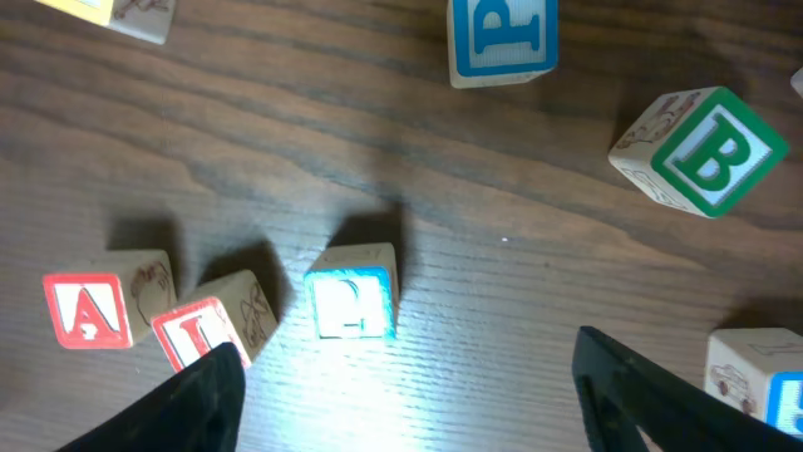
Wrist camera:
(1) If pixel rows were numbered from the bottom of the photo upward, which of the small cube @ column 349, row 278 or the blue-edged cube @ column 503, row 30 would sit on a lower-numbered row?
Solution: The small cube
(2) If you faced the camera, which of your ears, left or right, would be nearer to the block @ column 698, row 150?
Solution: Left
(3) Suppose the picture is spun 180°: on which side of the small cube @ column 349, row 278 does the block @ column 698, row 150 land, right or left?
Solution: Left
